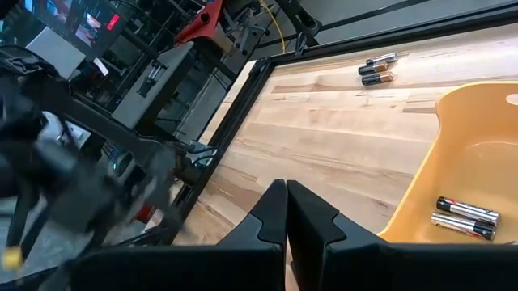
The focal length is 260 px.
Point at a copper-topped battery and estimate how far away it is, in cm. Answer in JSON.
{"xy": [384, 77], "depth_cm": 42.6}
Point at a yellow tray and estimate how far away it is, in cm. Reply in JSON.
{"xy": [468, 170], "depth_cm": 28.0}
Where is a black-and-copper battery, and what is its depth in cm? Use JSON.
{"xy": [466, 226], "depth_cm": 25.0}
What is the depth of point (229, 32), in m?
3.411
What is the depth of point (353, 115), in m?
0.441
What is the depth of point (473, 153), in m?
0.284
